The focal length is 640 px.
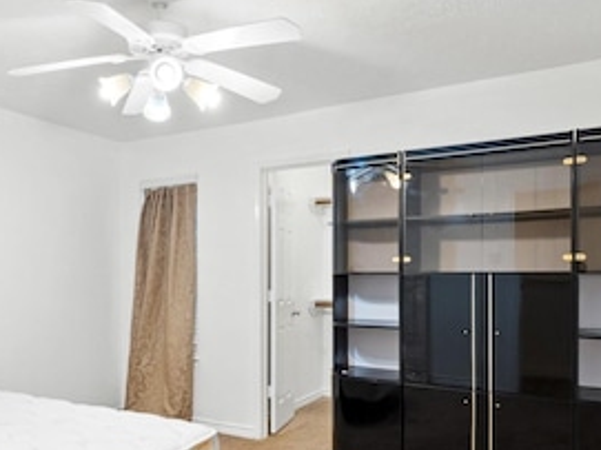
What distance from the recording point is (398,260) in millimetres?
4208

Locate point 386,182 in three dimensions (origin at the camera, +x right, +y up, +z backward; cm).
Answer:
(51, 25, -426)

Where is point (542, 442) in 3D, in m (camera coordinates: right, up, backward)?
(1.28, -1.20, -3.68)

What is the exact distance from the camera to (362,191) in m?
4.31

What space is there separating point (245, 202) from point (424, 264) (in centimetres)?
151

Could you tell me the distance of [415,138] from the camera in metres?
4.44

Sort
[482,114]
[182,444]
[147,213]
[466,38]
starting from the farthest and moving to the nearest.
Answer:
[147,213] > [482,114] > [466,38] > [182,444]

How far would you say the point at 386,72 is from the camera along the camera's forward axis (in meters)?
4.01

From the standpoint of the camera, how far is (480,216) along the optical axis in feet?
13.4

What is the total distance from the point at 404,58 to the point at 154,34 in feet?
5.50

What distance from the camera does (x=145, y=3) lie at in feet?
9.24

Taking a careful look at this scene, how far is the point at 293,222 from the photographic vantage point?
19.0 feet

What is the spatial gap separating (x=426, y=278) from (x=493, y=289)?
38cm

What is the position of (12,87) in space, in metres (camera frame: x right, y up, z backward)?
(-1.84, 0.88, -3.87)

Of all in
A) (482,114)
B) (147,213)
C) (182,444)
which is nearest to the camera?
(182,444)

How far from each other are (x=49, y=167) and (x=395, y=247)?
2.63 m

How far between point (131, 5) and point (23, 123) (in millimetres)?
2087

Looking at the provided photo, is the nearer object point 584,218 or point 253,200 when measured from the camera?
point 584,218

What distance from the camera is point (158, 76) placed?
8.54 ft

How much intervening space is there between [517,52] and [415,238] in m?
1.16

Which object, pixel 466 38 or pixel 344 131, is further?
pixel 344 131

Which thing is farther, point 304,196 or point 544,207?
point 304,196

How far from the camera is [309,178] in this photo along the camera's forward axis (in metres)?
6.27
